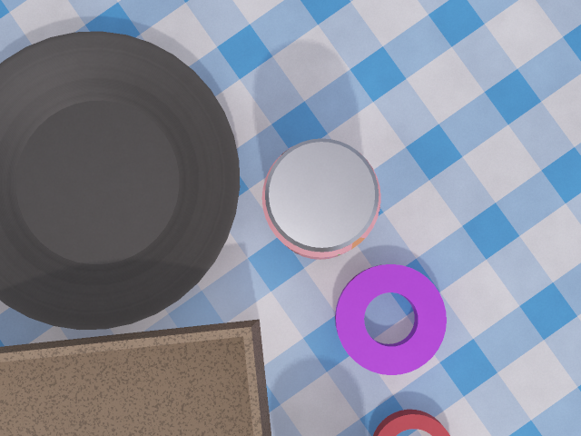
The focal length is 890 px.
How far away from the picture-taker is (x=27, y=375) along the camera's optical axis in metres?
0.55

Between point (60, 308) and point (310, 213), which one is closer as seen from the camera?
point (310, 213)

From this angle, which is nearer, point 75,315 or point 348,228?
point 348,228

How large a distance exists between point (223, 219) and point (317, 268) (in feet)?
0.22

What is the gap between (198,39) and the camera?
561mm

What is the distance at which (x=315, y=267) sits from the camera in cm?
55.0

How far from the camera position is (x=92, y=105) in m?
0.56

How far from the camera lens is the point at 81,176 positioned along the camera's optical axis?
0.55 m

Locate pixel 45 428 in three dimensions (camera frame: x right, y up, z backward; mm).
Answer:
(-150, -129, -546)

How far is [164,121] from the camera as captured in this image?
551mm

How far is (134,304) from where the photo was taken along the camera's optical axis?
1.750 feet

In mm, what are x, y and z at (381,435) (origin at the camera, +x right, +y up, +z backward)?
(54, -128, -525)

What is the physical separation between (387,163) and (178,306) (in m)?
0.16

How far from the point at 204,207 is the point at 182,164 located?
0.03 m

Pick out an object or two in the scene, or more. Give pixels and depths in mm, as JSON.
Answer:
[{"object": "plate", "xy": [109, 180], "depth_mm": 553}]

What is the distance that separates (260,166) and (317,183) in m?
0.12

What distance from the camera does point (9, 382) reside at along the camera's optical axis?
1.797 ft
